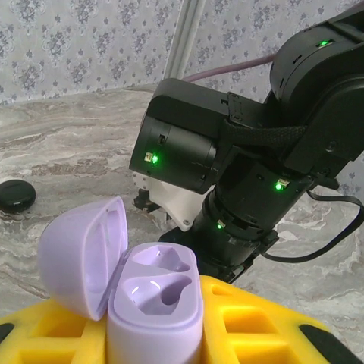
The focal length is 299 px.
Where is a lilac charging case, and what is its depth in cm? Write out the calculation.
Pixel: (158, 307)
Opposite edges: (42, 280), (199, 280)
Apparent size = 199 - 42 = 157 px
Physical size ≈ 3.7 cm
Depth = focal length · physical size / apparent size = 299 · 3.7 / 157 = 7.0 cm
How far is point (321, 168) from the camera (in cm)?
17.0
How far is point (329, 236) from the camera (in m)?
0.479
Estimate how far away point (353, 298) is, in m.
0.390
